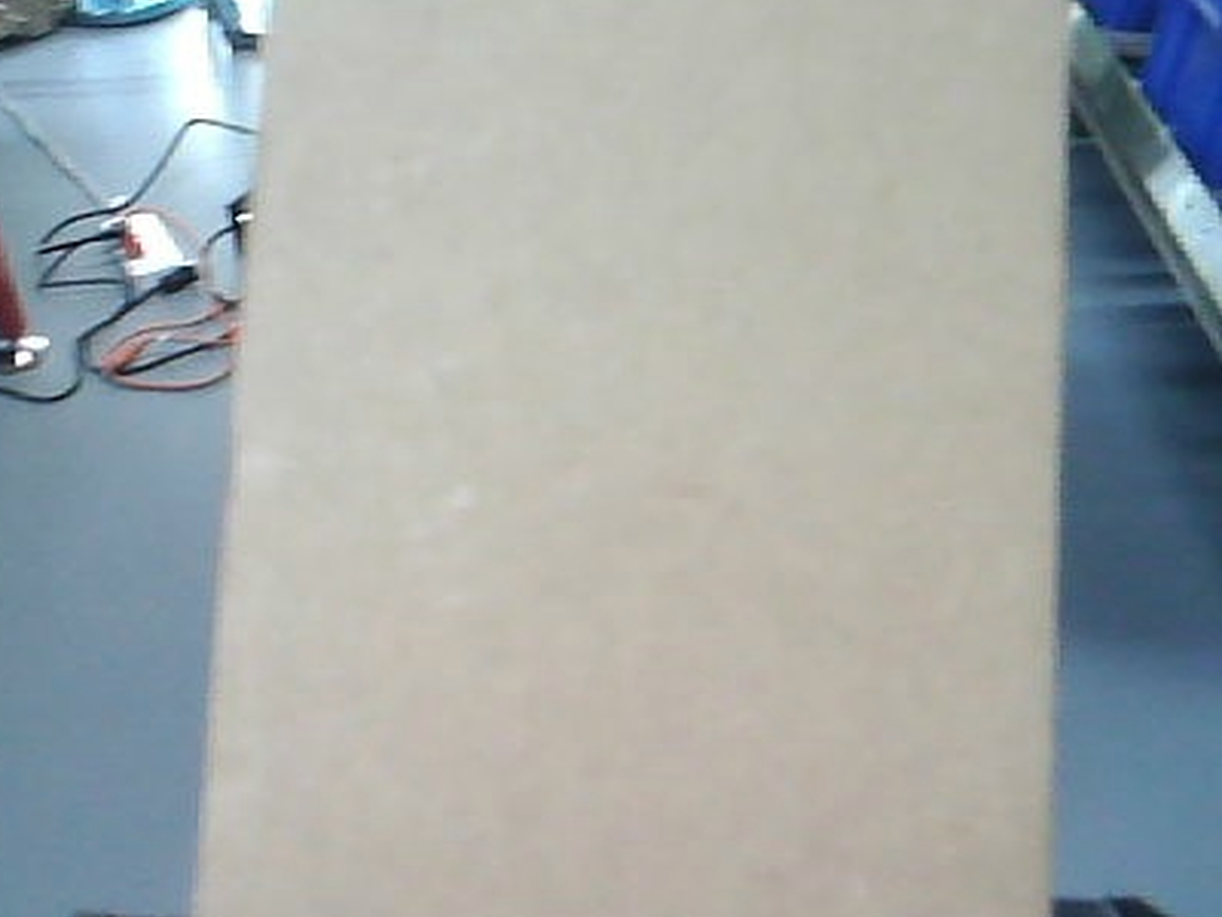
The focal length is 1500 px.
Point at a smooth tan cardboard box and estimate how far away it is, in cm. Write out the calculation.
Position in the image: (636, 588)
Edge pixels: (215, 635), (1055, 654)
Apparent size = sqrt((1055 - 215)^2 + (654 - 635)^2) = 840 px
Physical size: about 4.4 cm
Distance from the camera = focal length * physical size / apparent size = 1500 * 4.4 / 840 = 7.9 cm
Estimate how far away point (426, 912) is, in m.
0.077
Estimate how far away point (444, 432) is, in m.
0.081
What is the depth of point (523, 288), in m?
0.083
